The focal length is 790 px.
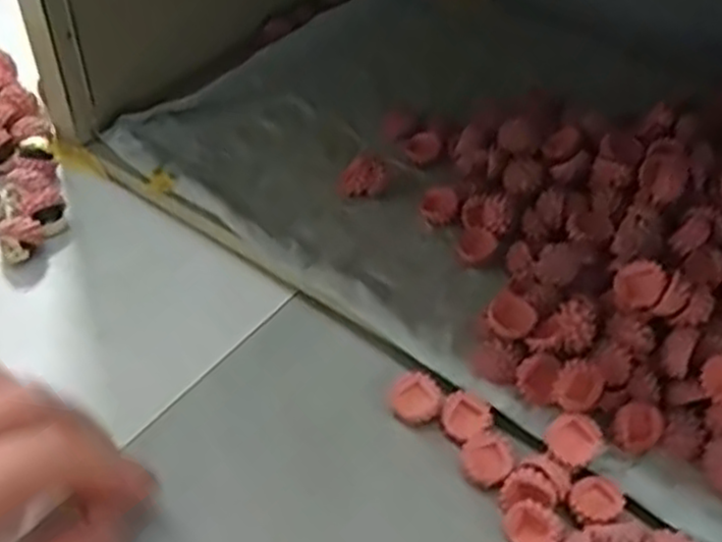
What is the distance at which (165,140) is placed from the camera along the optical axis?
412 mm

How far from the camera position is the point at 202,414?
32.6cm

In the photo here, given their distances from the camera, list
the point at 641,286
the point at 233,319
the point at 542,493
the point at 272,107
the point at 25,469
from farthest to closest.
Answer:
the point at 272,107 > the point at 233,319 > the point at 641,286 > the point at 542,493 > the point at 25,469

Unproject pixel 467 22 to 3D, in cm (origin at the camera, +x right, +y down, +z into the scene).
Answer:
(7.1, -16.5, 52.4)

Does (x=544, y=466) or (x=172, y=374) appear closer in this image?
(x=544, y=466)

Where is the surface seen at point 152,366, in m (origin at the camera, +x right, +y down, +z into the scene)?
(-0.090, 0.041, 0.341)

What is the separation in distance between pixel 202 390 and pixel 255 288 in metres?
0.06

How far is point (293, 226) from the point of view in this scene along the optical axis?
37.6cm

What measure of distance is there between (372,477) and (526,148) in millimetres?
186

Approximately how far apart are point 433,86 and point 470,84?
0.03 metres

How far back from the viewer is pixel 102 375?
1.118ft

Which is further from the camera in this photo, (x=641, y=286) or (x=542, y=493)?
(x=641, y=286)

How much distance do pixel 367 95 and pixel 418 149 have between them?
66 millimetres

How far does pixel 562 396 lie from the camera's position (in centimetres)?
30.0

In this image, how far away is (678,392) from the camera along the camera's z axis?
0.31 metres

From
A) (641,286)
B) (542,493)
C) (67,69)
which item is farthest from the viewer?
(67,69)

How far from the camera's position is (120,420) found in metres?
0.32

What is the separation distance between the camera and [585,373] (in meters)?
0.30

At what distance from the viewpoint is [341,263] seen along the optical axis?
364 mm

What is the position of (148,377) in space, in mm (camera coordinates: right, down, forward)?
(-91, 45, 337)

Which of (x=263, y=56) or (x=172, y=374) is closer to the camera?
(x=172, y=374)

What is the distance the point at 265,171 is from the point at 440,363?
0.14m

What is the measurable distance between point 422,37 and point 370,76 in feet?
0.20
